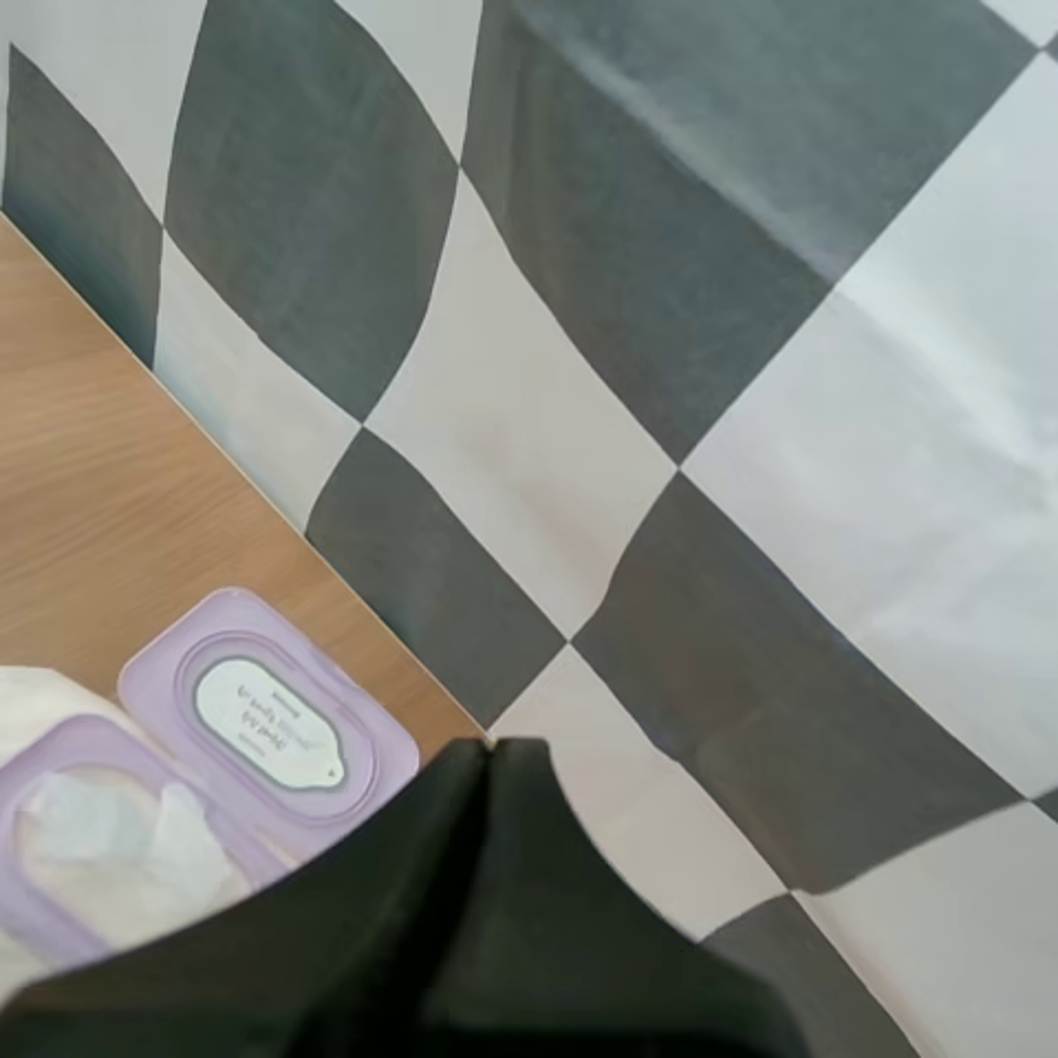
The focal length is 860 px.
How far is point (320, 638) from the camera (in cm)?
45.3
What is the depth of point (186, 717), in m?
0.311
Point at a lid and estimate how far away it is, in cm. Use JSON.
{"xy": [234, 693], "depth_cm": 32.5}
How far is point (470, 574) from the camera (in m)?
0.442
